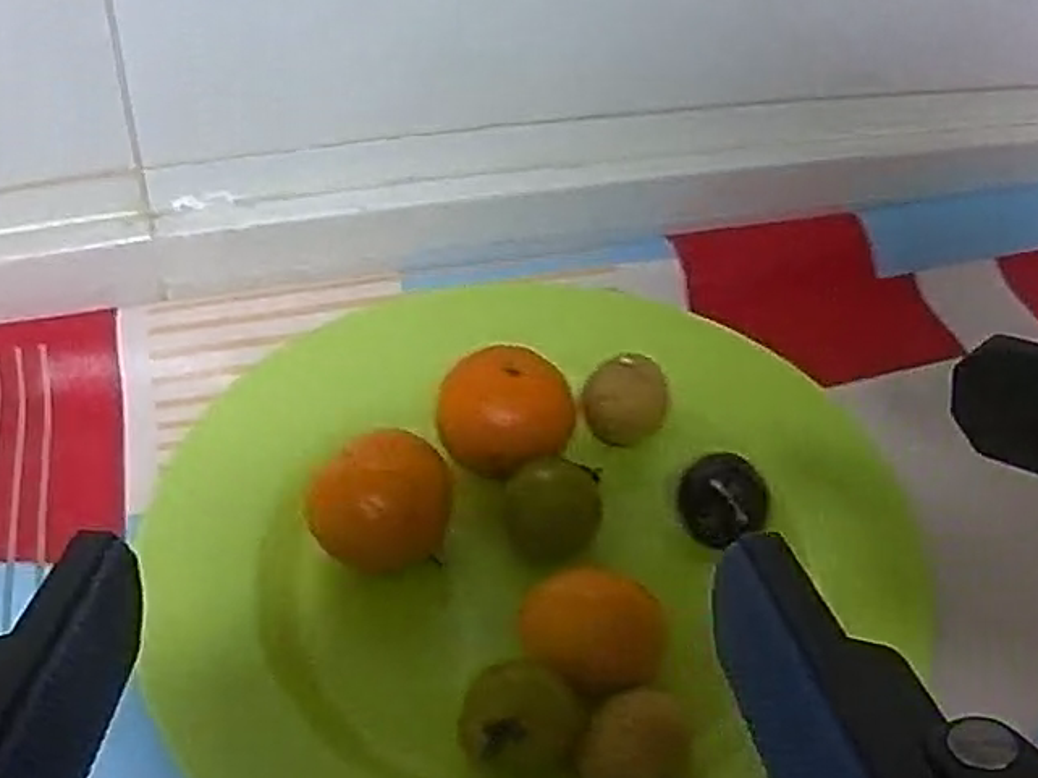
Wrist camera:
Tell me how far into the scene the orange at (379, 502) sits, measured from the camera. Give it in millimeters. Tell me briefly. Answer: About 250 millimetres.
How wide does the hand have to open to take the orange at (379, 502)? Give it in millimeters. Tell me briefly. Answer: Around 38 millimetres, I'd say.
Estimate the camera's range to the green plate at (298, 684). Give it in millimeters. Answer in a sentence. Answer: It's roughly 234 millimetres from the lens.
